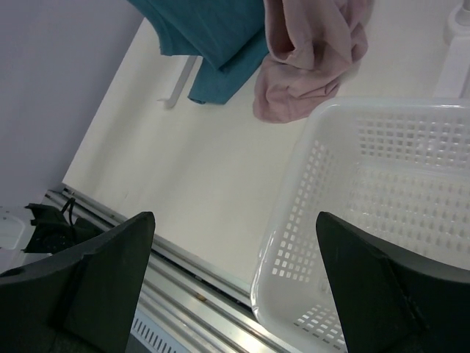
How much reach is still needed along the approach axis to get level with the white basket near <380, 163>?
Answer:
176 millimetres
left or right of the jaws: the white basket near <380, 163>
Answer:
Right
